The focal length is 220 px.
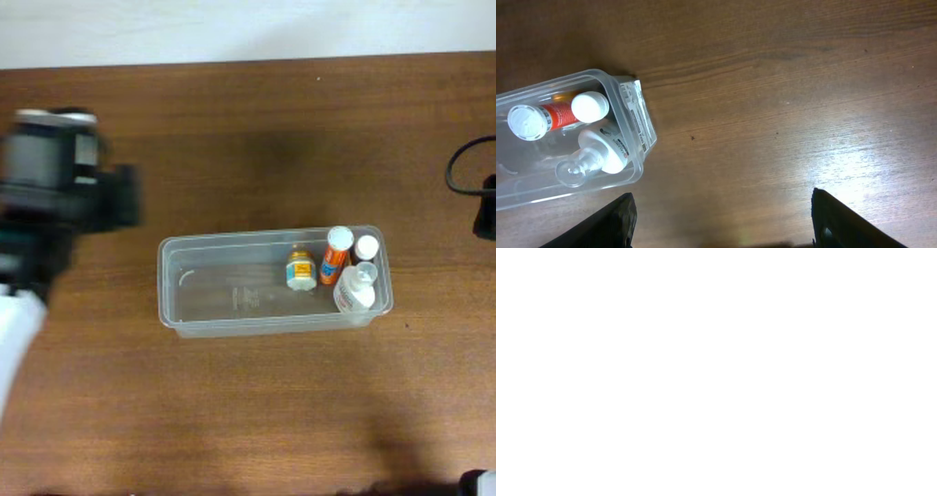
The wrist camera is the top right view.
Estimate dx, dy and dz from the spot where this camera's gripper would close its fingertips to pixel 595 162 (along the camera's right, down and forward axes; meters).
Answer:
(-0.124, 0.006, 0.136)

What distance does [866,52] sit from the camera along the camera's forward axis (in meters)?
0.29

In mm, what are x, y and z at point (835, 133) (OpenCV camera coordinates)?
(176, 16, 325)

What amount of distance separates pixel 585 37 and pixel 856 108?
15.67 inches

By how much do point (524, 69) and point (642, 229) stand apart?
0.32m

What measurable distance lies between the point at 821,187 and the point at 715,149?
6.97 inches

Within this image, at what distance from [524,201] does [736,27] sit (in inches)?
15.42

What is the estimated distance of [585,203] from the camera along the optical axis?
1.288 feet

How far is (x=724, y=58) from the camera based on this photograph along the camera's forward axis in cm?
30.9

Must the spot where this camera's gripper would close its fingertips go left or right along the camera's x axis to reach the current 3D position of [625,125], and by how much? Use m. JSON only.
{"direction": "left", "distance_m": 0.095}

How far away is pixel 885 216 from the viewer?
354mm

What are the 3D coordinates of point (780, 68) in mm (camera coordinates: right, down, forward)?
(91, -75, 307)

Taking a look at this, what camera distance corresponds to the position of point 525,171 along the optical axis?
384 mm

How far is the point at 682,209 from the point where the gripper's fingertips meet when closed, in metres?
0.31

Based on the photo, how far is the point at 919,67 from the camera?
293 mm

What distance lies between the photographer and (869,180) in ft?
1.11

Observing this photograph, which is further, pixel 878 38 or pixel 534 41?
pixel 534 41

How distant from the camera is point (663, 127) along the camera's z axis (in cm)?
34.2

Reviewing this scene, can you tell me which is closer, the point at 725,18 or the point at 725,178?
the point at 725,18

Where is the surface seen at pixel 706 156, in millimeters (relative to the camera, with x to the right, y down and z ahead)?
(-12, 52, 350)

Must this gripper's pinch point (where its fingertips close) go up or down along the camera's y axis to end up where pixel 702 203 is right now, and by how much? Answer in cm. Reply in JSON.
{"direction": "down", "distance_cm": 9.8}

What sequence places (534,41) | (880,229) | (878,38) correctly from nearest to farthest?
(878,38) → (534,41) → (880,229)

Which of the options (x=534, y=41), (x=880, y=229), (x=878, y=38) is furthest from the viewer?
(x=880, y=229)

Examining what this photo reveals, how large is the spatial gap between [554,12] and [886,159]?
52.4 centimetres

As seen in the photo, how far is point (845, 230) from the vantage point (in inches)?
2.73

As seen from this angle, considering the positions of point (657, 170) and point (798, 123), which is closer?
point (798, 123)

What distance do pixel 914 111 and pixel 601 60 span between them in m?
0.45
